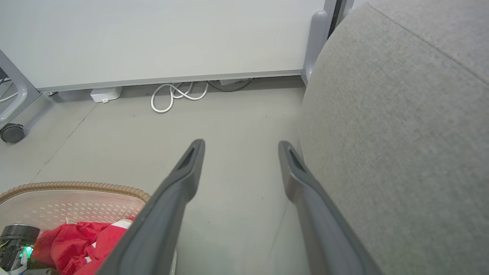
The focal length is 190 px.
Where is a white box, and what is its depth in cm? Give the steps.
Location: (105, 94)
Endpoints: (91, 96), (120, 94)
Span in the image = sqrt((120 - 91)**2 + (96 - 94)**2) = 29 px
Actual span ~ 10.0 cm
Distance from the camera = focal length * actual span / span in the image = 190 * 10.0 / 29 = 65.5 cm
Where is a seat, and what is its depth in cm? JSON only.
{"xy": [400, 133], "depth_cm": 11.7}
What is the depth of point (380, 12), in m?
0.176
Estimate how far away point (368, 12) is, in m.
0.193
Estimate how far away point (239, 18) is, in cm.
47.7
